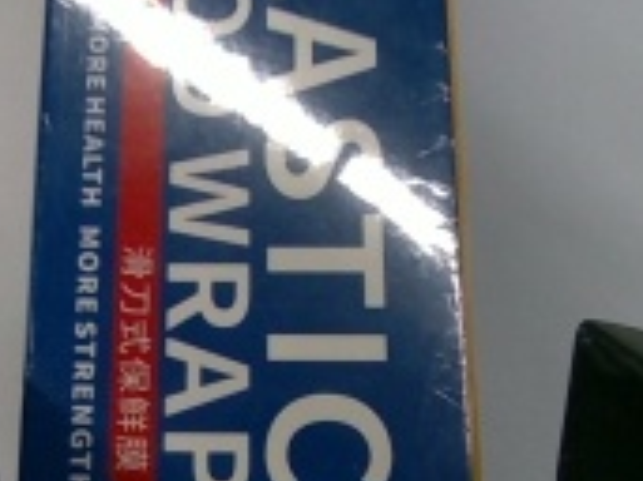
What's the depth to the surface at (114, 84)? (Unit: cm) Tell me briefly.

The depth is 10.1 cm.

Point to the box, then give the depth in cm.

(253, 332), 9.4 cm

